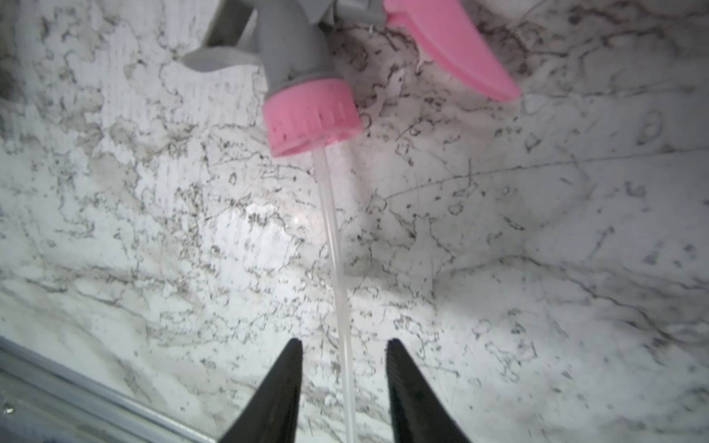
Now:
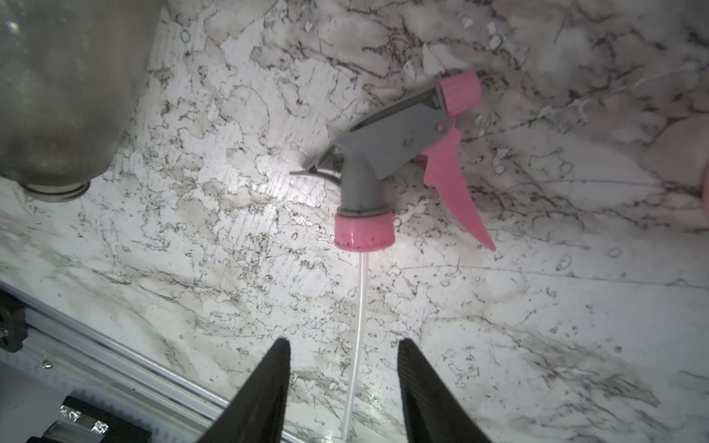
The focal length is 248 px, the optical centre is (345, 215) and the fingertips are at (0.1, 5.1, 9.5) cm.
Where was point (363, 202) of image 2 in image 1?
[294, 62]
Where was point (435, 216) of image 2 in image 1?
[419, 96]
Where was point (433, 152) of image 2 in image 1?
out of view
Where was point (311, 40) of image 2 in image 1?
out of view
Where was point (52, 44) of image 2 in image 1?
out of view
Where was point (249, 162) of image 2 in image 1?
[154, 79]
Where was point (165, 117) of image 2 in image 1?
[47, 43]
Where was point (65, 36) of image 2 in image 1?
out of view
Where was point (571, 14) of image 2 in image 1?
out of view
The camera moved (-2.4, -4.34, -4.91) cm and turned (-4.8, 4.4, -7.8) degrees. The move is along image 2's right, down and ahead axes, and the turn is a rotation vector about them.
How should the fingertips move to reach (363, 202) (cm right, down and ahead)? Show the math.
Same point in image 1: (294, 62)
Lens distortion: small
Corrected for the turn = (294, 62) rotated by (4.8, -4.4, 7.8) degrees = (295, 21)
Disparity in y = 21 - 202 = -181 px
Pixels from centre = 21 - 215 = -194 px
Depth = (focal length * move down - pixels from centre * move ahead) / disparity = (248 * (-4.34) - (-194) * (-4.91)) / (-181) = (-1076.32 - 952.54) / (-181) = -2028.86 / (-181) = 11.2 cm
Right of the camera = (x - centre x) * depth / focal length = (363 - 345) * 11.2 / 248 = 0.8 cm
Down from the camera = (y - centre y) * depth / focal length = (202 - 215) * 11.2 / 248 = -0.6 cm
From the fingertips = (right, down, depth) - fingertips = (0.8, -0.6, 11.2) - (0.1, 5.1, 9.5) = (0.7, -5.7, 1.7) cm
Is that point where the fingertips would close? no
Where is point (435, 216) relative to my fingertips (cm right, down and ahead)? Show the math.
Same point in image 1: (419, 96)
Lens distortion: small
Corrected for the turn = (419, 96) rotated by (4.8, -4.4, 7.8) degrees = (418, 83)
Disparity in y = 83 - 216 = -133 px
Pixels from centre = 83 - 215 = -132 px
Depth = (focal length * move down - pixels from centre * move ahead) / disparity = (248 * (-4.34) - (-132) * (-4.91)) / (-133) = (-1076.32 - 648.12) / (-133) = -1724.44 / (-133) = 13.0 cm
Right of the camera = (x - centre x) * depth / focal length = (435 - 345) * 13.0 / 248 = 4.7 cm
Down from the camera = (y - centre y) * depth / focal length = (216 - 215) * 13.0 / 248 = 0.1 cm
From the fingertips = (right, down, depth) - fingertips = (4.7, 0.1, 13.0) - (0.1, 5.1, 9.5) = (4.6, -5.0, 3.5) cm
Is that point where the fingertips would close? no
